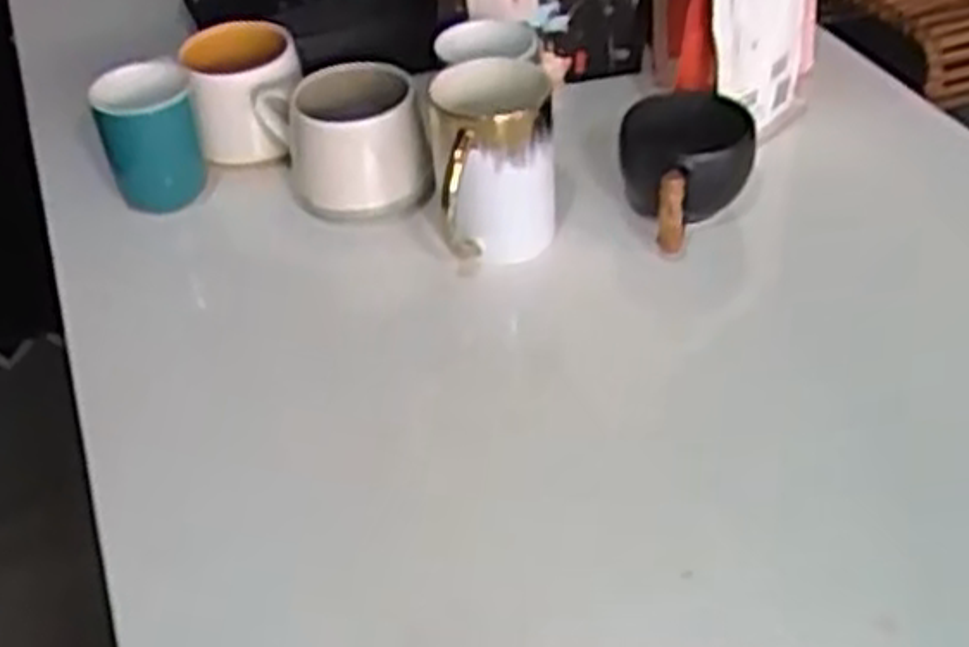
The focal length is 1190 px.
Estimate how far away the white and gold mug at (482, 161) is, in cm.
70.7
